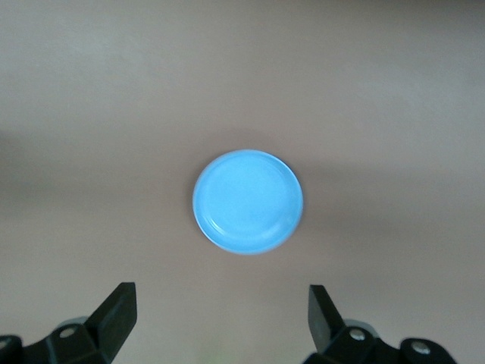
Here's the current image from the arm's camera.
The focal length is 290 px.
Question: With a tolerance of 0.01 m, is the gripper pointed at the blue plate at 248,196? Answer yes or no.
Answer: no

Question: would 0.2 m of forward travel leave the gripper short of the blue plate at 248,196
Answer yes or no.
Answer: yes

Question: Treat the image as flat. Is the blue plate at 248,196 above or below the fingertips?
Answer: above

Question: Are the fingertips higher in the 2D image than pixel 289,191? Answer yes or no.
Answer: no

